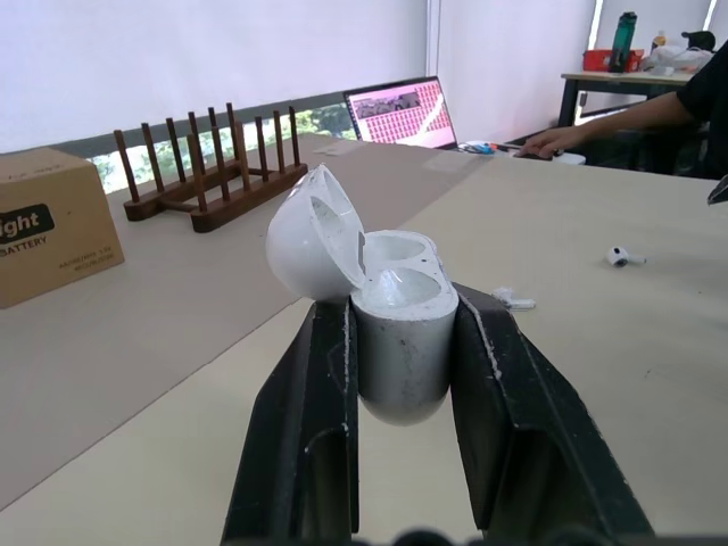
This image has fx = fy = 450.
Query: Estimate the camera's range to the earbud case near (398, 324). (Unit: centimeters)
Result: 7.7
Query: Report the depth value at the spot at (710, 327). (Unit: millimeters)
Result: 282
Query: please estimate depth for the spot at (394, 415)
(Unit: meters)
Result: 0.087
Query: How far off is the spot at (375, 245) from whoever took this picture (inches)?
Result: 4.2
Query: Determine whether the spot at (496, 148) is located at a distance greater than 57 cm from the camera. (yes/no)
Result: yes
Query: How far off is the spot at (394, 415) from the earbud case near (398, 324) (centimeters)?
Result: 2.1
